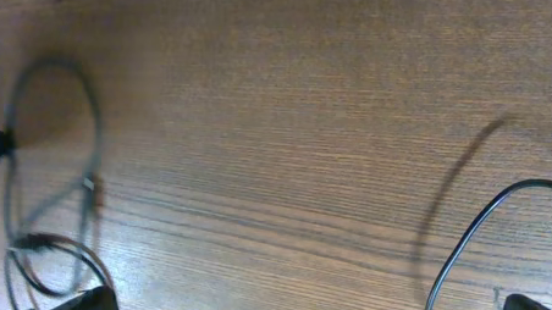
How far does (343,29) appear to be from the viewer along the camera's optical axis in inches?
9.18

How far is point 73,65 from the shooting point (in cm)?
33.1

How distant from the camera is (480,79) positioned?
203 mm

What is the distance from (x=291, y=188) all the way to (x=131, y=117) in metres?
0.139

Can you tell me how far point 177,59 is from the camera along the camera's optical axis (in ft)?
0.942

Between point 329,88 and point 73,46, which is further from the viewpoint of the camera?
point 73,46

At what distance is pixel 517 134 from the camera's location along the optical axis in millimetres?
197

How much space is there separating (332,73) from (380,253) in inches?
4.44

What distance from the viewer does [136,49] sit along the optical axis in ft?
0.993

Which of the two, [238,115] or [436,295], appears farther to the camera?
[238,115]

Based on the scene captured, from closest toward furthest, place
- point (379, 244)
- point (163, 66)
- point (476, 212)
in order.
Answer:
point (476, 212) < point (379, 244) < point (163, 66)

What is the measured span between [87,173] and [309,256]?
0.653ft

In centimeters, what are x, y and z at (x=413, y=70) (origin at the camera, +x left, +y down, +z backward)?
(-7.8, -4.8, -21.8)

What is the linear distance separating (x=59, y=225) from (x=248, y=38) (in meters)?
0.239

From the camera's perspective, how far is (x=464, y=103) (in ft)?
0.680

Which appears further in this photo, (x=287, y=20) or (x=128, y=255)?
(x=128, y=255)

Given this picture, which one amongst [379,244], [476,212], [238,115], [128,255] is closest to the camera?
[476,212]

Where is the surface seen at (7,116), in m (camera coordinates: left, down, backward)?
(0.236, -0.034, -0.373)

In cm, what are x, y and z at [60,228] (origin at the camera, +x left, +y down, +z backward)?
(18.5, 6.4, -35.8)

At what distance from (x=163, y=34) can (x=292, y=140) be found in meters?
0.124

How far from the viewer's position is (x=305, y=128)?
24.9 centimetres

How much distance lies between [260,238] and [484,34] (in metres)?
0.184

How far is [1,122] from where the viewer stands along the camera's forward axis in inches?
14.87
